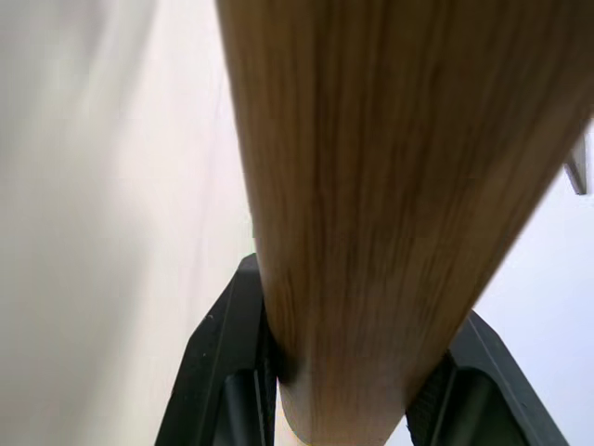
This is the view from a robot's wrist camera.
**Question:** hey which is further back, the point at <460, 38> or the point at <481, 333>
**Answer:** The point at <481, 333>.

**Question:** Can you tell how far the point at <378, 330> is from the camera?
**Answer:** 5.6 cm.

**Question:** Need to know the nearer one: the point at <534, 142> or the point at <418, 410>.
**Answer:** The point at <534, 142>.

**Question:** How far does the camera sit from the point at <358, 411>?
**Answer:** 7.1 cm.

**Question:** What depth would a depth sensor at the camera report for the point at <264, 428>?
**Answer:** 6.2 cm.

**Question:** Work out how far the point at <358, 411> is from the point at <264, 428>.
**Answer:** 2.0 cm.

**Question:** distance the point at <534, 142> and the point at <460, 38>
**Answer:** 1.6 cm.

